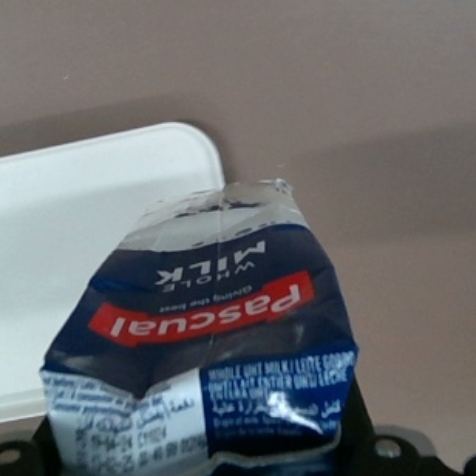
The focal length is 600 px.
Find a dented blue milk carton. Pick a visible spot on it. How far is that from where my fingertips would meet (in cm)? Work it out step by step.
Where the fingertips would meet: pixel (213, 390), depth ~ 16.4 cm
Dented blue milk carton: pixel (198, 370), depth ~ 10.6 cm
Ahead = object depth - fingertip depth = 10.6 - 16.4 = -5.8 cm
Right of the fingertips ~ 0.1 cm
Down from the fingertips ~ -2.5 cm
Straight-line distance = sqrt(ahead**2 + right**2 + down**2) = sqrt((-5.8)**2 + 0.1**2 + (-2.5)**2) = 6.3 cm
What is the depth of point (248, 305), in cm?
12.4
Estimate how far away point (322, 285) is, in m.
0.128
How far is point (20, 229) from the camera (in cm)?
46.6
